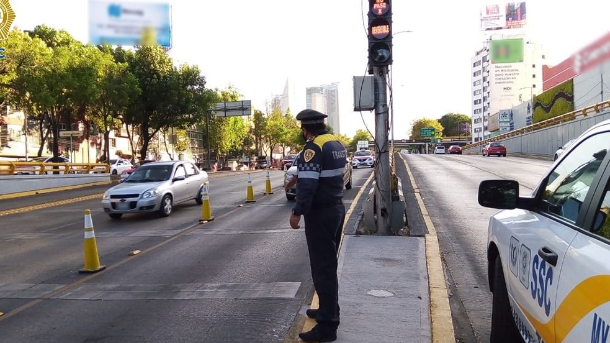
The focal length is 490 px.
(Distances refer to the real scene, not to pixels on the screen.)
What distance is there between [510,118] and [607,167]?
242 ft

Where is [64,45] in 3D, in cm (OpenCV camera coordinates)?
(-1550, -813, 3091)

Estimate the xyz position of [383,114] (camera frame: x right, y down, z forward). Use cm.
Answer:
(132, -96, 815)

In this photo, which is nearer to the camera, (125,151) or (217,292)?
(217,292)

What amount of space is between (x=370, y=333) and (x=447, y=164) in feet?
91.0

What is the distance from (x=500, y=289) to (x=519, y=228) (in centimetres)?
67

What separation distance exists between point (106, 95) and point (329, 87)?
47.8 feet

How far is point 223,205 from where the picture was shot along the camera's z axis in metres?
14.9

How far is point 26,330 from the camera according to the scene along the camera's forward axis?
4.79 m

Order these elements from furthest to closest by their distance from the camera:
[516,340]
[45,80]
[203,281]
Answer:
1. [45,80]
2. [203,281]
3. [516,340]

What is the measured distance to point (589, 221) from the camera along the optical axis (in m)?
2.28

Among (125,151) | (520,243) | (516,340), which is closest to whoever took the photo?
(520,243)

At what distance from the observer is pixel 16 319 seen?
5.15 m

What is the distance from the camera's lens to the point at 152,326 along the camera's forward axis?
480cm

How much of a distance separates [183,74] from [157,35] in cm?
480

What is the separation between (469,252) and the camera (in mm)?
7683

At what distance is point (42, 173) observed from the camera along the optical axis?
76.9 ft

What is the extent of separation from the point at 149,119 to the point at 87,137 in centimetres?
608

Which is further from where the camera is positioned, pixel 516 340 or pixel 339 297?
pixel 339 297

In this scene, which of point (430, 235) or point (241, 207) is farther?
point (241, 207)

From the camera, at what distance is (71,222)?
12417mm

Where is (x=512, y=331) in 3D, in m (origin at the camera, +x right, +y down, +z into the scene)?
(1.56, 1.20, 3.69)

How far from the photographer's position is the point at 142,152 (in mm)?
37515
